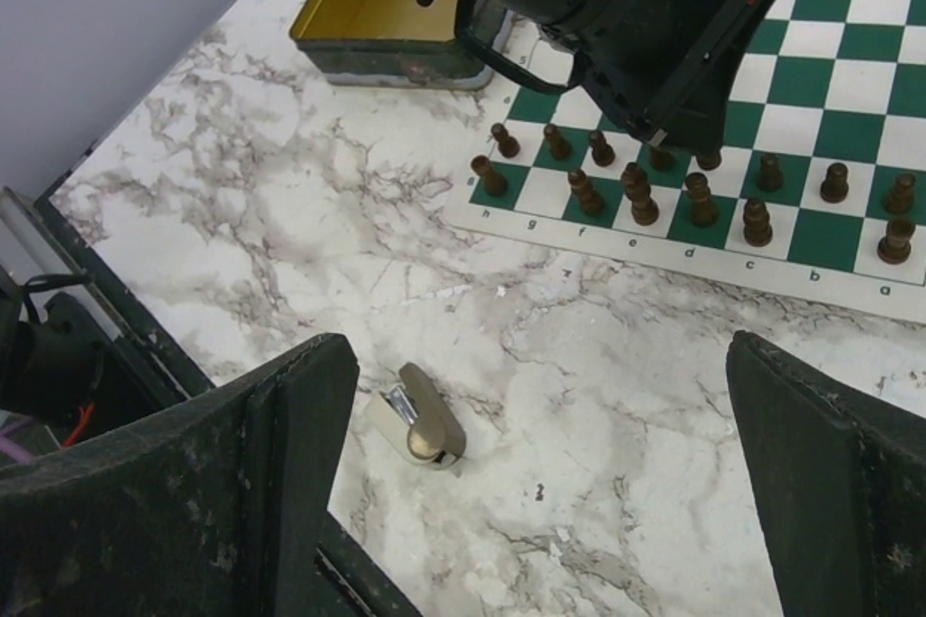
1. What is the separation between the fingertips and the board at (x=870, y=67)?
~14.5 in
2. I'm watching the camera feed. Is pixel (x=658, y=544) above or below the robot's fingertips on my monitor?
below
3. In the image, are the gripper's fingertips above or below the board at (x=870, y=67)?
below
